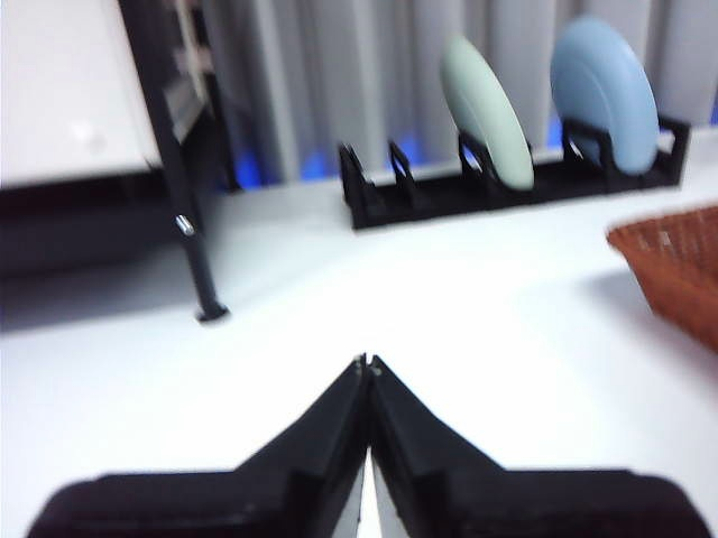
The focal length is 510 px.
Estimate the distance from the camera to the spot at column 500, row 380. Around 353 mm.
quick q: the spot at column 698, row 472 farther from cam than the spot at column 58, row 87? No.
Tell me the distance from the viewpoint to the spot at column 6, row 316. Around 488 mm.
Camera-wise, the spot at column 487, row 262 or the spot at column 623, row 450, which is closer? The spot at column 623, row 450.
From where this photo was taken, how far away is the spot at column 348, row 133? Around 755 mm.
